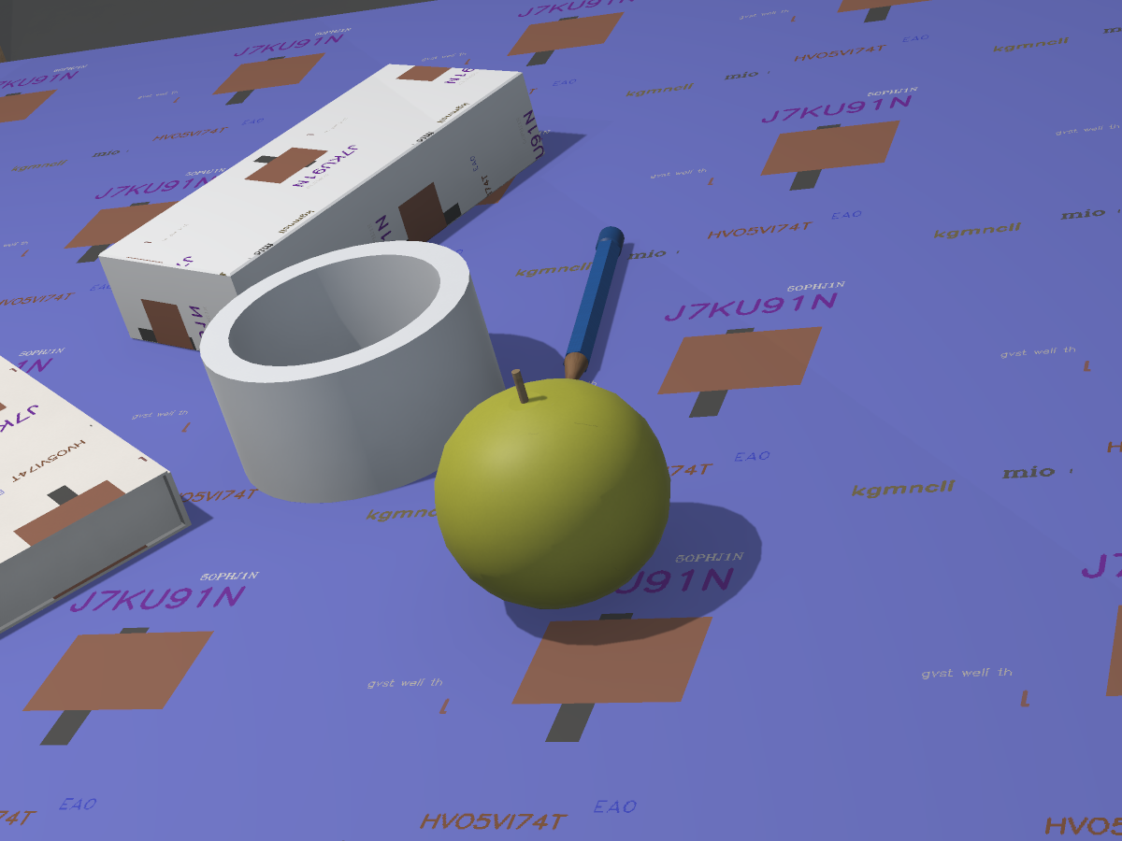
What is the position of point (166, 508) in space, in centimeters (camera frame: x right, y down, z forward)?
(-13.4, 3.0, 75.8)

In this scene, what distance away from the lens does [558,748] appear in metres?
0.60

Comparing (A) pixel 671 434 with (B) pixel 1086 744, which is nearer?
(B) pixel 1086 744

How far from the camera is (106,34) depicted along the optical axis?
12.767 ft

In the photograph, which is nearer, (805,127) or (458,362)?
(458,362)

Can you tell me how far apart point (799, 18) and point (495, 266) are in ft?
0.77

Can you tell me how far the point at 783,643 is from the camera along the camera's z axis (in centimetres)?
62.0

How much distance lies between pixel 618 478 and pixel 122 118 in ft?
1.96

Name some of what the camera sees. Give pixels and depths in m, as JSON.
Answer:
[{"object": "pencil", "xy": [593, 302], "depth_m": 0.809}, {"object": "box", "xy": [327, 192], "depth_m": 0.882}]

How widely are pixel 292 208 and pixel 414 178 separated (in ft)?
0.18

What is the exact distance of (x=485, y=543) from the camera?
0.63 metres

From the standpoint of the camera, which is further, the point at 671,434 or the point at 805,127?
the point at 805,127

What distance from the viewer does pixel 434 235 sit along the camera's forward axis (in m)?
0.92

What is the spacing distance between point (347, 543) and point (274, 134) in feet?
1.29

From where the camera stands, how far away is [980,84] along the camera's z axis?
0.91 m

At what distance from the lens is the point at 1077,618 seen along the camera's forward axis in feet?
1.96

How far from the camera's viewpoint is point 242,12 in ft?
12.46

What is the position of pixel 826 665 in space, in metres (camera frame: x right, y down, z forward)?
(0.072, 0.067, 0.607)
